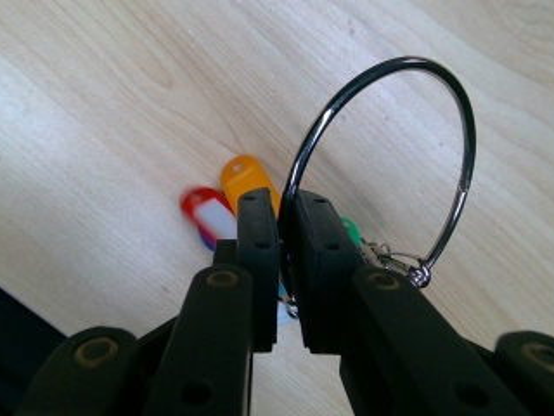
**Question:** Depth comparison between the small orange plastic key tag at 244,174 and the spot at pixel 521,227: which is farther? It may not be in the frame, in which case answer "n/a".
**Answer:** The spot at pixel 521,227.

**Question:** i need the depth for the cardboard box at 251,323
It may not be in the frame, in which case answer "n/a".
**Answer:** n/a

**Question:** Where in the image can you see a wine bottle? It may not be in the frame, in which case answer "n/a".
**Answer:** n/a

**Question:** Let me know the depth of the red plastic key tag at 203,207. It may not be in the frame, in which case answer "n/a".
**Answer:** 17.7 cm.

